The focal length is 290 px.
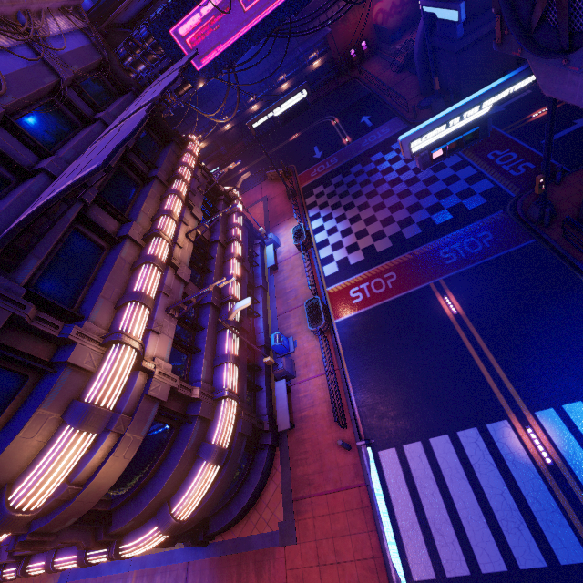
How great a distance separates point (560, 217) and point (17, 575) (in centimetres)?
2719

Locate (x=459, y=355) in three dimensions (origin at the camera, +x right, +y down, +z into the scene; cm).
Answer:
(722, 276, 1252)

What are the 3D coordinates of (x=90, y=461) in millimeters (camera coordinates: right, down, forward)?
(-5451, 4610, 7910)

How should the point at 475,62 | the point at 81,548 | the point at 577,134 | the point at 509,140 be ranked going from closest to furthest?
the point at 81,548
the point at 577,134
the point at 509,140
the point at 475,62

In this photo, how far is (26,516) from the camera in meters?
6.46

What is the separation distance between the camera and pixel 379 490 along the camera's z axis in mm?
11102

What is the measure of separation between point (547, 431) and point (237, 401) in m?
10.9

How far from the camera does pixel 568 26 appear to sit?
6078mm

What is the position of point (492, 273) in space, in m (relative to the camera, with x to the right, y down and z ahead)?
(9.56, -0.85, 13.87)

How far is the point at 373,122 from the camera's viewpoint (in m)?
28.2

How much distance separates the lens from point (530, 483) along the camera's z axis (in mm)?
9328

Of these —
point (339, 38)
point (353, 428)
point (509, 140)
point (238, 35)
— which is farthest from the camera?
point (339, 38)

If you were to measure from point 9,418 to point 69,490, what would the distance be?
258 cm

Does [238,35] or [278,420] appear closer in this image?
[278,420]

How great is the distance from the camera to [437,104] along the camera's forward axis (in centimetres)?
2314

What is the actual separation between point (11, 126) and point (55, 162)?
1738 millimetres

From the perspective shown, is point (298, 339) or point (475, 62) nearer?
point (298, 339)

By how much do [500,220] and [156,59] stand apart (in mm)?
25232

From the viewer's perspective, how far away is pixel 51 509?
794 centimetres

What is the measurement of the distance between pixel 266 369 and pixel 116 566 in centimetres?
1206

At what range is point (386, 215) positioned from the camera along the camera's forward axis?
19.8 metres

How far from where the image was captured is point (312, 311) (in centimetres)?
1684

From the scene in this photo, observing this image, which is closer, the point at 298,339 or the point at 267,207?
the point at 298,339
